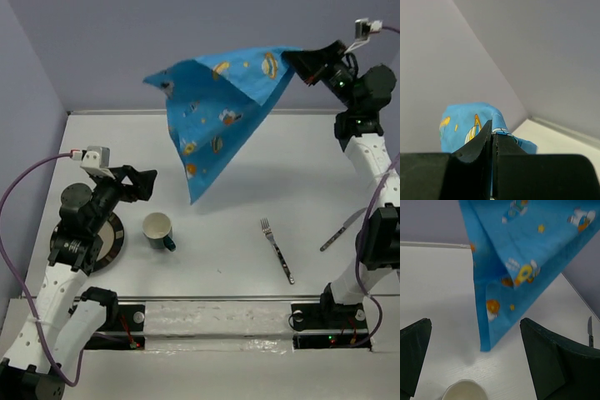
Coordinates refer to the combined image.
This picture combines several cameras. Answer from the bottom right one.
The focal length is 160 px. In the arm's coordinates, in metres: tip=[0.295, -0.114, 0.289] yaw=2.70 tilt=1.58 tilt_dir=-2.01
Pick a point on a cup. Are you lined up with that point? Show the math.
Cup: at (464, 389)
Spot straight below the gripper: (437, 386)
Error right in the picture ≈ 0.038 m
Error up in the picture ≈ -0.022 m
Picture right, in the arm's axes = (cos(yaw), sin(yaw)) = (cos(2.70), sin(2.70)) = (-0.904, 0.427)
Picture up, in the arm's axes = (-sin(yaw), cos(yaw)) = (-0.427, -0.904)
Move = error right * picture right + error up * picture up = 0.038 * (-0.904, 0.427) + (-0.022) * (-0.427, -0.904) = (-0.025, 0.036) m
Goal = tip + move = (0.295, -0.114) + (-0.025, 0.036) = (0.270, -0.078) m
Distance to move = sqrt((-0.025)^2 + 0.036^2) = 0.044 m
Lined up (within 0.02 m)? 0.044 >= 0.02, so no
